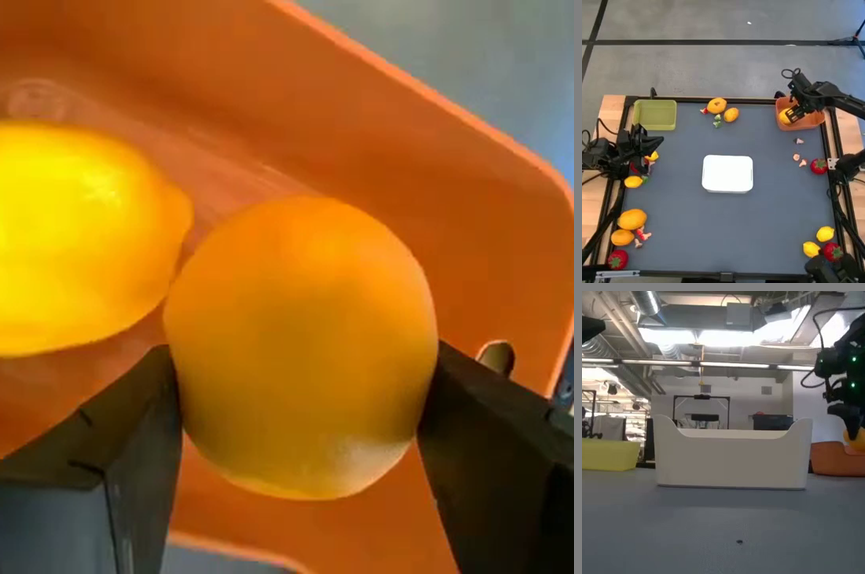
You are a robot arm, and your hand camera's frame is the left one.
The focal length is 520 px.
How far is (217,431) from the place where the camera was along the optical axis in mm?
91

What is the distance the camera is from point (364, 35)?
212 mm

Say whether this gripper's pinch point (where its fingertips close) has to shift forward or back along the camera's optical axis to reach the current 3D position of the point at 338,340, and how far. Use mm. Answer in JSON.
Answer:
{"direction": "back", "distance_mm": 25}

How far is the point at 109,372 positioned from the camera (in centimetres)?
18.1

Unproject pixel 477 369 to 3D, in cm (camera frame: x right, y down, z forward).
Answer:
(3.3, 1.4, 9.4)

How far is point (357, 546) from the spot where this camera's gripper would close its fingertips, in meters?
0.090

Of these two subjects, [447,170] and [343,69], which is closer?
[343,69]

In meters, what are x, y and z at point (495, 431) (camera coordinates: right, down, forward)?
(0.028, 0.020, 0.074)

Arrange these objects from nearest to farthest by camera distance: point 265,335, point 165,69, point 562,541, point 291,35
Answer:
1. point 562,541
2. point 265,335
3. point 291,35
4. point 165,69

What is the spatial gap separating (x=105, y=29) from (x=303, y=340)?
0.382 ft

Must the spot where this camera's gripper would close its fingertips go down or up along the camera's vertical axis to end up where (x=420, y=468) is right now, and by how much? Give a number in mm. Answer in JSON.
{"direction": "down", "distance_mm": 41}

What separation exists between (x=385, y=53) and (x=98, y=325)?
162mm

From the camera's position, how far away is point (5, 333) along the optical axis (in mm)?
133

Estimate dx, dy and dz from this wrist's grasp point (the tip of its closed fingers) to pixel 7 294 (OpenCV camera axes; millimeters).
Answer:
(-73, -16, 20)

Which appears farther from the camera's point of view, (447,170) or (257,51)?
(447,170)

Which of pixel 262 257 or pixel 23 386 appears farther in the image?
pixel 23 386

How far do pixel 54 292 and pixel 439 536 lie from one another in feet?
0.444

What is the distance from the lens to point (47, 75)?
16.3cm

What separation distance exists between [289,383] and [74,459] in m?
0.038

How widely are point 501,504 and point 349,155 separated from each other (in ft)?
0.414

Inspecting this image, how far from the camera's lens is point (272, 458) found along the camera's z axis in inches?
3.56

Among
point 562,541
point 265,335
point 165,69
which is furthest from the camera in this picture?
point 165,69

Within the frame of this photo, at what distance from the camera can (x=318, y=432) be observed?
0.088m

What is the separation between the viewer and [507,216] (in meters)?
0.164

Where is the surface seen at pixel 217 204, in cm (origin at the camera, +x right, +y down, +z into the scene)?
(-2.6, -3.1, 19.1)

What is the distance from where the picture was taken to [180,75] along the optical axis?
157 millimetres

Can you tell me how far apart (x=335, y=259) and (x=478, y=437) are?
0.111ft
